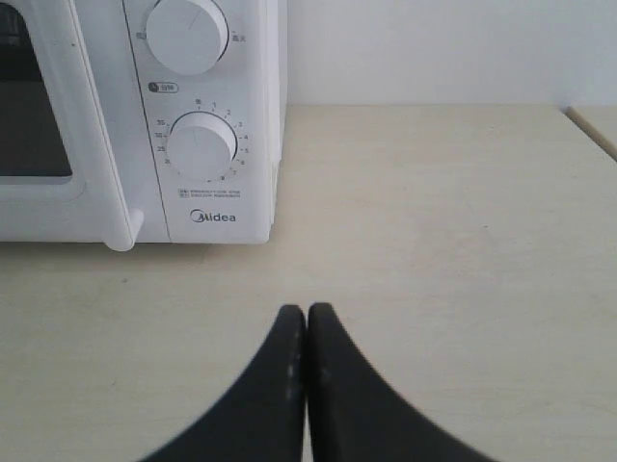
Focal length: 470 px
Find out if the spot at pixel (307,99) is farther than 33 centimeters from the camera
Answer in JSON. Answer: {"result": true}
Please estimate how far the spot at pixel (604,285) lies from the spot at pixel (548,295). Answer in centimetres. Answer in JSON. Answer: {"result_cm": 5.1}
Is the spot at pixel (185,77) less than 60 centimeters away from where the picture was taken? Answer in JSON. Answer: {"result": true}
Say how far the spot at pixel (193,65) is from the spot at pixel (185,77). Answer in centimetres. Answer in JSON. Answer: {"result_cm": 2.1}
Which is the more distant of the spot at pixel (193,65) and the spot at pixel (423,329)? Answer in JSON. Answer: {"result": "spot at pixel (423,329)"}
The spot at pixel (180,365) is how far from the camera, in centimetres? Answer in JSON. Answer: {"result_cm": 31.6}
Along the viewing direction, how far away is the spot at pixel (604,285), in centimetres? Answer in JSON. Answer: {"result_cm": 38.0}
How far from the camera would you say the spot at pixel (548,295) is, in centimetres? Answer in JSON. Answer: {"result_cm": 37.1}
